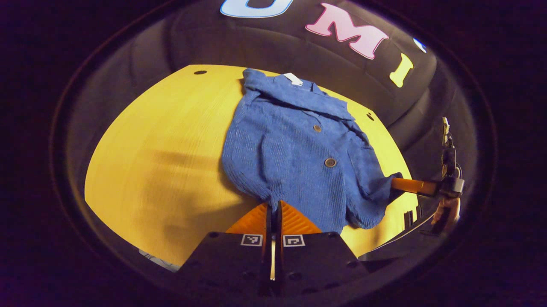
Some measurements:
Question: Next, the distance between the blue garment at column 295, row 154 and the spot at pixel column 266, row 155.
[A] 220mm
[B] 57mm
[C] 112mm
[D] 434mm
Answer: B

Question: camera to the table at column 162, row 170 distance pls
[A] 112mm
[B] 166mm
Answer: B

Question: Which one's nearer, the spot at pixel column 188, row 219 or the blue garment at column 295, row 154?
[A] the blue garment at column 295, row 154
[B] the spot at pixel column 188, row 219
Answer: B

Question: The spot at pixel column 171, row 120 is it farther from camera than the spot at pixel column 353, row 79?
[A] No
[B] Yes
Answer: A

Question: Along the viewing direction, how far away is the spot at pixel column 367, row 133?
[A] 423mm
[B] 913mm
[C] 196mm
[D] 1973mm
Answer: A

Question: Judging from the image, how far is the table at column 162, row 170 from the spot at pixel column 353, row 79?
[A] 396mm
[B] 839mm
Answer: B

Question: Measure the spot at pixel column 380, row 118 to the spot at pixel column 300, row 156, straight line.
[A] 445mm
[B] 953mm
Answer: B

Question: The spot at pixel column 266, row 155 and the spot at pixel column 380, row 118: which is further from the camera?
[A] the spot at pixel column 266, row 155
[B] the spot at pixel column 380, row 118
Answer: B

